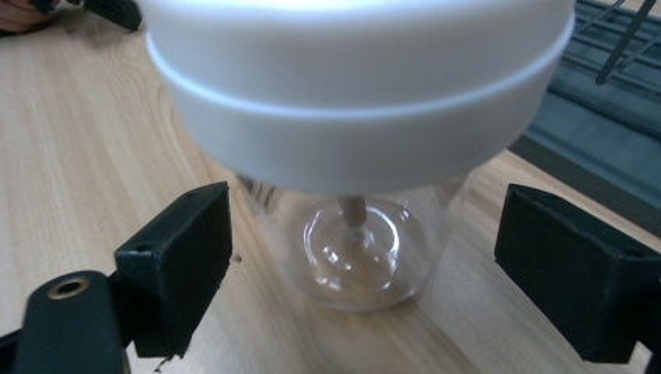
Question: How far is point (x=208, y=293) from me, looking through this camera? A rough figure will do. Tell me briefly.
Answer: Point (x=208, y=293) sits about 80 mm away.

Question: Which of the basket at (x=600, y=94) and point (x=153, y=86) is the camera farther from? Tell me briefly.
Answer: It would be point (x=153, y=86).

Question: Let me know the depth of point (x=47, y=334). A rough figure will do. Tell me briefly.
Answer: Depth: 50 mm.

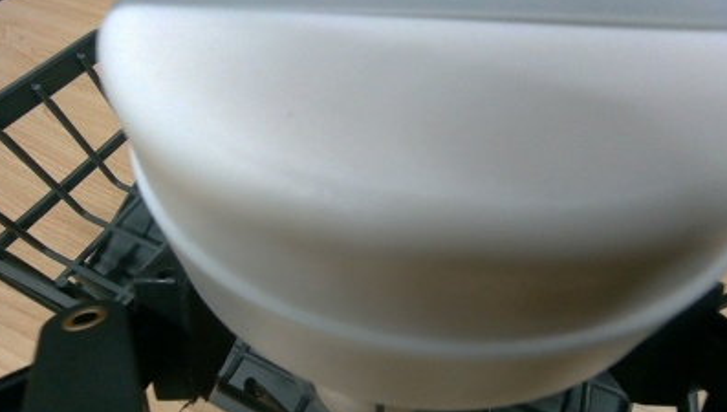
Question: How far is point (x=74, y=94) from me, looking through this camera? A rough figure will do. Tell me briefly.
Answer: Point (x=74, y=94) sits about 298 mm away.

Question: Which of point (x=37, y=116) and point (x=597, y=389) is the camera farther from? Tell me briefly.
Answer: It would be point (x=37, y=116).

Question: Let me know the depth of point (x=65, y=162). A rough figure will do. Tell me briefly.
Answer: Depth: 255 mm.

